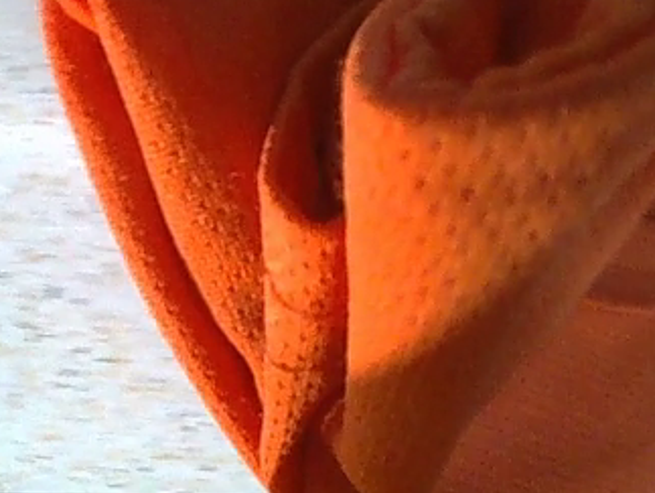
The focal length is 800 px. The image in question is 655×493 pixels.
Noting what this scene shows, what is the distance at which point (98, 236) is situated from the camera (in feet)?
0.676

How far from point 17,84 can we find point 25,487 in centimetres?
13.3

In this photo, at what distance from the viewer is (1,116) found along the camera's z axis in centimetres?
18.4

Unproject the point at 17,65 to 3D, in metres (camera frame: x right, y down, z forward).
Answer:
(-0.070, -0.041, 0.179)

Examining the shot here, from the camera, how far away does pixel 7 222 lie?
0.651ft

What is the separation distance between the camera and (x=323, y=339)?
9.0 centimetres

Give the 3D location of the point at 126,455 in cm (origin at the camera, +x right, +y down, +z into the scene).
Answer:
(-6.3, 6.6, 24.9)

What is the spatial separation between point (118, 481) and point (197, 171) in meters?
0.186

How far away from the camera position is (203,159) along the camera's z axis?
3.81 inches

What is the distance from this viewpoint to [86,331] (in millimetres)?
221

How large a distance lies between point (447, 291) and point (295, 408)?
2.3 cm

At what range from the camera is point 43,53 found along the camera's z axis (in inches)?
7.05

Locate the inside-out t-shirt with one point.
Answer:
[522, 276]

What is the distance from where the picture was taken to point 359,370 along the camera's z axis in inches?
3.45

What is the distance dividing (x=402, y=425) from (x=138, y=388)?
0.535 feet
